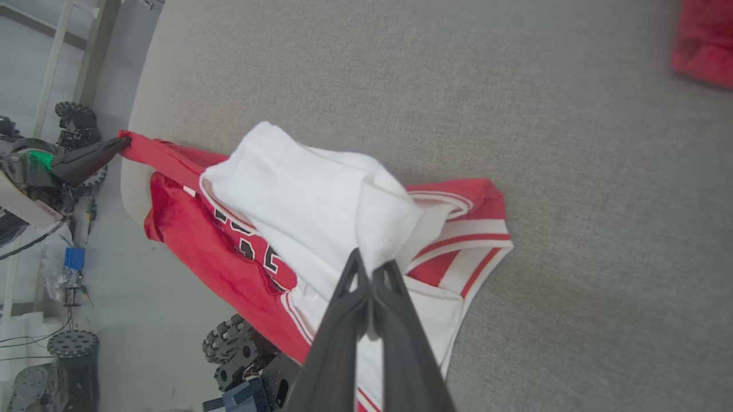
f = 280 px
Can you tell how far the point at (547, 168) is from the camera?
About 14.1cm.

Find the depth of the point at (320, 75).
About 23.0cm.

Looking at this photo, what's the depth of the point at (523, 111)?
About 14.9cm.

